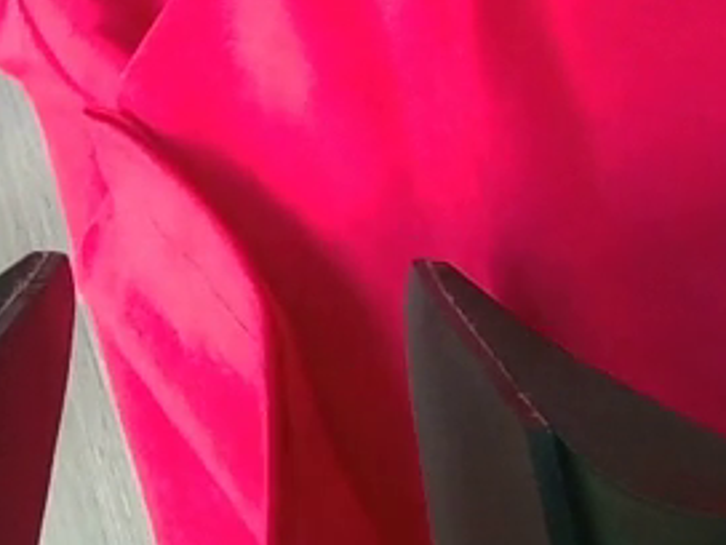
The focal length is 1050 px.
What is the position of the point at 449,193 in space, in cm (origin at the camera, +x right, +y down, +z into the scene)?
(1.3, -1.3, 16.7)

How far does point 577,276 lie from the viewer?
0.15 meters

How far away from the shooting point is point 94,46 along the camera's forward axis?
0.23 metres

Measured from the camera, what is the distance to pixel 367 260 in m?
0.18

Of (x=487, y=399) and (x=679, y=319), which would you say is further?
(x=679, y=319)

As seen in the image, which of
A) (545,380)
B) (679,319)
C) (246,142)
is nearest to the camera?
(545,380)

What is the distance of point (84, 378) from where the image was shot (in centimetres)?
26.6

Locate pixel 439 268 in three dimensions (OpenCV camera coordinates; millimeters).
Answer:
(10, -1, 138)

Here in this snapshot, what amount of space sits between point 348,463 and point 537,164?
0.06 metres

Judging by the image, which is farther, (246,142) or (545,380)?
(246,142)

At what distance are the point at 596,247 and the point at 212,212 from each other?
0.249 feet

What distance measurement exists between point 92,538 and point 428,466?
0.16 metres

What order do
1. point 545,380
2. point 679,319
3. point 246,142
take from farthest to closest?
point 246,142 → point 679,319 → point 545,380

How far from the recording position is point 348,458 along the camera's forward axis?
180 millimetres

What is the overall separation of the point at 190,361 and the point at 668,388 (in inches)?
3.71

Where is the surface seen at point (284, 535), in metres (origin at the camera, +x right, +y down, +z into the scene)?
(-0.013, 0.041, 0.172)

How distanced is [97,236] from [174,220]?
3.7 cm

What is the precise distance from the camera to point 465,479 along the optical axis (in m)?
0.11

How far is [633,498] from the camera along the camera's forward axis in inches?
2.62

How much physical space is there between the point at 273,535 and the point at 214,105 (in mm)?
81

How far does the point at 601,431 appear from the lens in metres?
0.09

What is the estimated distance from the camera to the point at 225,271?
0.19 m
